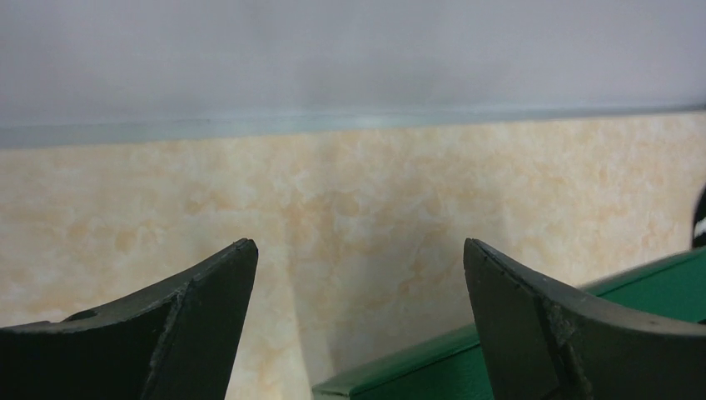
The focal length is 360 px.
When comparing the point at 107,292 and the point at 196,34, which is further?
the point at 107,292

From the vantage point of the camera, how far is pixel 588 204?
1.503ft

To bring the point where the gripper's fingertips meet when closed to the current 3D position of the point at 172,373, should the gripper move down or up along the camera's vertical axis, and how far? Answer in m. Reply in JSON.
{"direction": "down", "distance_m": 0.021}

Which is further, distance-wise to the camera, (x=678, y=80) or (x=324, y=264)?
(x=678, y=80)

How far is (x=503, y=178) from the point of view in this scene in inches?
16.97

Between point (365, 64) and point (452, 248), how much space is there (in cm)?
21.3

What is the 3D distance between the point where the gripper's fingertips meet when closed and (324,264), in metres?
0.21

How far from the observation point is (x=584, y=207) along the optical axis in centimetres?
45.5

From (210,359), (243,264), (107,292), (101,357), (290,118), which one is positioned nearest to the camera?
(101,357)

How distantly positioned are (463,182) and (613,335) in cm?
36.5

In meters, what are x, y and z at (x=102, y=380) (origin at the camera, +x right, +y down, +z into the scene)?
(-0.044, 0.031, 0.061)

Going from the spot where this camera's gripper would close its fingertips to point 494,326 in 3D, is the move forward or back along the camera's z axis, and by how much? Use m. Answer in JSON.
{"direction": "back", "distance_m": 0.035}

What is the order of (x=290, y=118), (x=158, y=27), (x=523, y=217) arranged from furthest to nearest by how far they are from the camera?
1. (x=523, y=217)
2. (x=290, y=118)
3. (x=158, y=27)

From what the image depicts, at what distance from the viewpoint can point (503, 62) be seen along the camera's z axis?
1.111 ft

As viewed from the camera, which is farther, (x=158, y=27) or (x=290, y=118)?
(x=290, y=118)

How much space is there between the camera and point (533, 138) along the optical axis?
45.7cm

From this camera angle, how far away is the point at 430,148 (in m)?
0.41

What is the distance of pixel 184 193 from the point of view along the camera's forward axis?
0.33m

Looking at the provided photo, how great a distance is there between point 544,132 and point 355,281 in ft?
1.03

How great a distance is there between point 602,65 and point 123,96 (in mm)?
462

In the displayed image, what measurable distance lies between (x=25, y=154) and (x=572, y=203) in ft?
1.89

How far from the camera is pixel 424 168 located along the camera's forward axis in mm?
405

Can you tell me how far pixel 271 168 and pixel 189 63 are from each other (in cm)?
12.1

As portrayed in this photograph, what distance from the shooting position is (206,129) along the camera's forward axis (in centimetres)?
35.0

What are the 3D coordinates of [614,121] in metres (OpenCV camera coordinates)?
(0.362, -0.112, 0.504)

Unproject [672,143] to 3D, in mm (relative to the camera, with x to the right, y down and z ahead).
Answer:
(465, -83, 527)

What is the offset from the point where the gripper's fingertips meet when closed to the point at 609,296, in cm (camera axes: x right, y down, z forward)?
(12.2, 2.8, 2.4)
